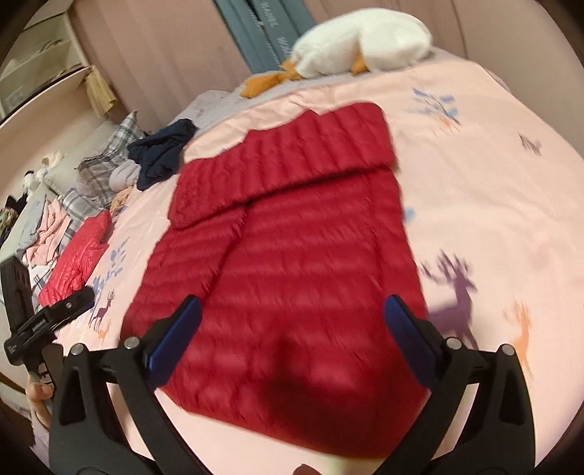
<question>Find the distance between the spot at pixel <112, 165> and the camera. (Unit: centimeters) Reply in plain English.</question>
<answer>The spot at pixel <112, 165> appears at a camera distance of 89.4 centimeters.</answer>
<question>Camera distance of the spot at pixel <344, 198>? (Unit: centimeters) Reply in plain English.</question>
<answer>Looking through the camera, the spot at pixel <344, 198> is about 24.9 centimeters away.</answer>
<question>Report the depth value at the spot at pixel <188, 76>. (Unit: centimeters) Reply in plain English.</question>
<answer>The z-distance from the camera to the spot at pixel <188, 76> is 105.7 centimeters.</answer>
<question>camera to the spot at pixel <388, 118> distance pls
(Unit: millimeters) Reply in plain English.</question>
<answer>From where the picture was taken, the spot at pixel <388, 118> is about 382 millimeters away.</answer>
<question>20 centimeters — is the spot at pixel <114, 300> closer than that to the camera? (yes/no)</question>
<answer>No.</answer>
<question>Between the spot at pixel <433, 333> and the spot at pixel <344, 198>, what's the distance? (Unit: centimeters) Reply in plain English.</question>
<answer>A straight line from the spot at pixel <433, 333> to the spot at pixel <344, 198> would be 19.6 centimeters long.</answer>
